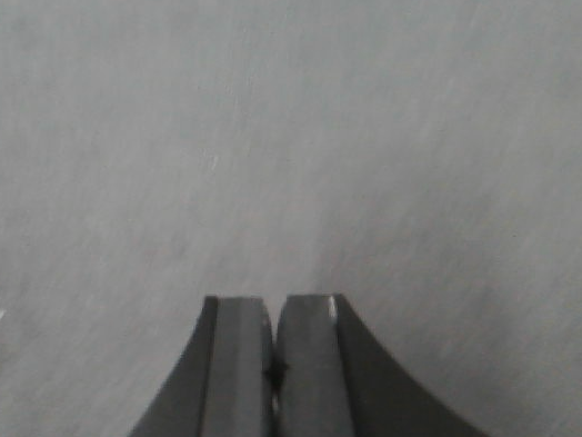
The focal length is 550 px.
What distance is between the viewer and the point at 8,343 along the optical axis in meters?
0.278

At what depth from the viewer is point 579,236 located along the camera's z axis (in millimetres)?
269

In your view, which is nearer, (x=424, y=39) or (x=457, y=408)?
(x=457, y=408)

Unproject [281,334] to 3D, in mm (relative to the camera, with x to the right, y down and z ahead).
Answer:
(-2, 21, 99)

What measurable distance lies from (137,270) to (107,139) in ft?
0.306

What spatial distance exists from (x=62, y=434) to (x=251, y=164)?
16.3 cm

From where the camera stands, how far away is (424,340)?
25.5 centimetres

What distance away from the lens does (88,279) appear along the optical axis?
11.40 inches

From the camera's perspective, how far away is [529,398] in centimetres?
24.0

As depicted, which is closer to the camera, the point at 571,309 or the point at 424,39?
the point at 571,309

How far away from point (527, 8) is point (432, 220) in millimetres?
158

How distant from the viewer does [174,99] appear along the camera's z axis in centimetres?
34.0

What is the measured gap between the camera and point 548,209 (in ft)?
0.908

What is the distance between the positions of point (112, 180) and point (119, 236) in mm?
38

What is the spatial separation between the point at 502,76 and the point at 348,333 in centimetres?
26.5

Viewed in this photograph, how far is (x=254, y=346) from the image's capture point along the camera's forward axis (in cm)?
9.2

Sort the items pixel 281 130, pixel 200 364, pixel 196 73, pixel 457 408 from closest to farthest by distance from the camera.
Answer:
pixel 200 364, pixel 457 408, pixel 281 130, pixel 196 73

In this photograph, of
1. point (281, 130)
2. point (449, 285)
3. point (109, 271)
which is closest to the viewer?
point (449, 285)

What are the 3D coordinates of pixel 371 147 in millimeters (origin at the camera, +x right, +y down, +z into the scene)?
(45, -40, 306)

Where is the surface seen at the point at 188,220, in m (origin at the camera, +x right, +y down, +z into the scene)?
(-0.056, 0.001, 0.299)

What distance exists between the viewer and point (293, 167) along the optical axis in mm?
306

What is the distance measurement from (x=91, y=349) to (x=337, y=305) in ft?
0.663
